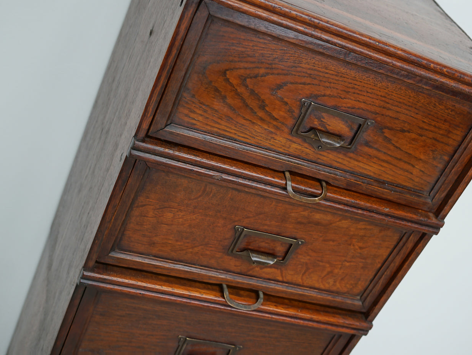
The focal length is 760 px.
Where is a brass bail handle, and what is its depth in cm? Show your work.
Position in the image: (242, 305)
Edges: (224, 297), (260, 305)
Size in the image = √((260 - 224)² + (305 - 297)²) = 37 px
Real size ≈ 4.5 cm
Depth = focal length · real size / size in the image = 760 · 4.5 / 37 = 92.4 cm
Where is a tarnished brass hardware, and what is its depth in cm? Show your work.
Position in the image: (325, 137)
Edges: (295, 123), (360, 133)
Size in the image = √((360 - 295)² + (133 - 123)²) = 66 px
Real size ≈ 7.3 cm
Depth = focal length · real size / size in the image = 760 · 7.3 / 66 = 84.1 cm
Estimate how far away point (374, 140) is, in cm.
86.7
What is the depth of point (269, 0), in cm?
75.9
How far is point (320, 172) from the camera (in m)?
0.879
